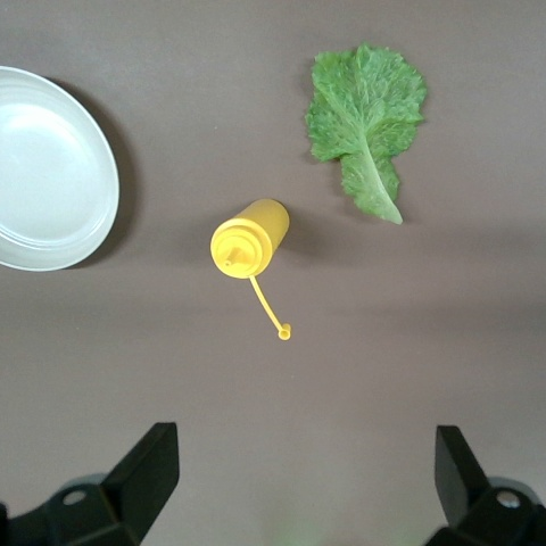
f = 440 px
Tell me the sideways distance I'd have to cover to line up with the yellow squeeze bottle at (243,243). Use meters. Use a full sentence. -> The lateral move that lines the hand up with the yellow squeeze bottle at (243,243) is 0.059m left.
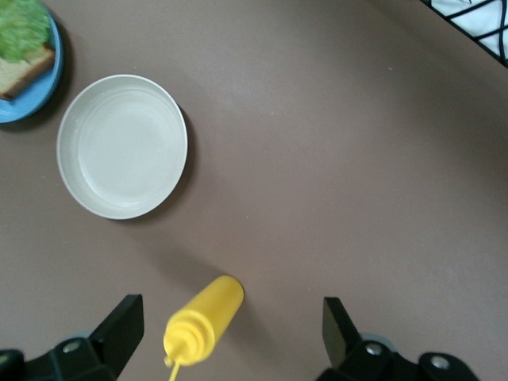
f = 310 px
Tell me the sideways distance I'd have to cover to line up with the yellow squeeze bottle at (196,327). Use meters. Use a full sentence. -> The lateral move that lines the hand up with the yellow squeeze bottle at (196,327) is 0.041m left.
